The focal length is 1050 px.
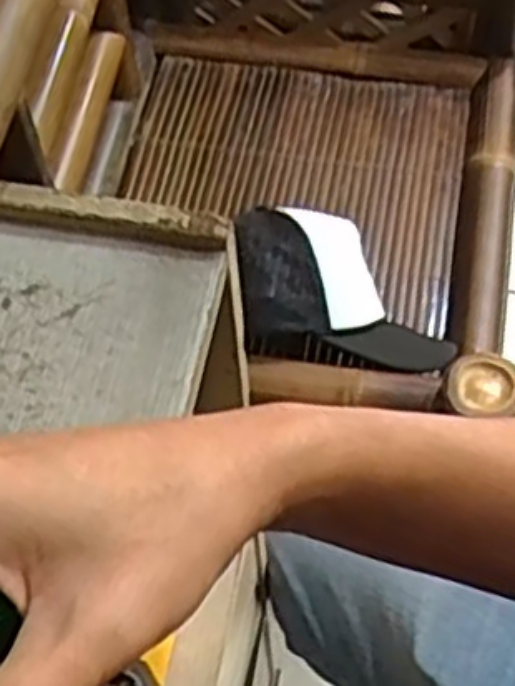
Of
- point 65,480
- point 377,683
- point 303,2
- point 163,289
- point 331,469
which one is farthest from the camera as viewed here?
point 303,2

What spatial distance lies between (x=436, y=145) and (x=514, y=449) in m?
0.829

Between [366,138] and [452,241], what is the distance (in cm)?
16.8

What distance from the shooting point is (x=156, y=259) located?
1.332 ft

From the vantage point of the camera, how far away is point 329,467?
0.328 metres

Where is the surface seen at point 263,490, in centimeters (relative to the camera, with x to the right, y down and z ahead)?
(0.2, 4.5, 31.5)

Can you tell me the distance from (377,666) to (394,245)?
520 millimetres

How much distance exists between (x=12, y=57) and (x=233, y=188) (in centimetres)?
39.3

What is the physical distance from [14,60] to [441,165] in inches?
19.49

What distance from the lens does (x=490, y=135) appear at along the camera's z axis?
3.834 ft

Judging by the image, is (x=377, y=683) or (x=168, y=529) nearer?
(x=168, y=529)

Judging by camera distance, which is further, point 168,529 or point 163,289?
point 163,289

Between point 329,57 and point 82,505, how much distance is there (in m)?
1.037

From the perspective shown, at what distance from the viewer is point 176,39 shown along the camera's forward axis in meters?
1.254

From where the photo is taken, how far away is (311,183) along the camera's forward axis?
1.193 meters

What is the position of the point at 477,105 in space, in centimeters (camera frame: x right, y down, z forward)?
(25.2, -27.1, 120.2)

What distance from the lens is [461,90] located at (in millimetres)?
1211

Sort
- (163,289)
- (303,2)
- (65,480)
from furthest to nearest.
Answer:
(303,2) > (163,289) > (65,480)

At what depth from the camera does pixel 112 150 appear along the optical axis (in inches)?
46.19

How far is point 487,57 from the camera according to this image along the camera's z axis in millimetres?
1231

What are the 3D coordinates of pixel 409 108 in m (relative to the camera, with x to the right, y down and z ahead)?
(0.179, -0.274, 1.232)

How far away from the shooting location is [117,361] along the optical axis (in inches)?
15.21

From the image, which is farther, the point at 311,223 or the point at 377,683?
the point at 311,223
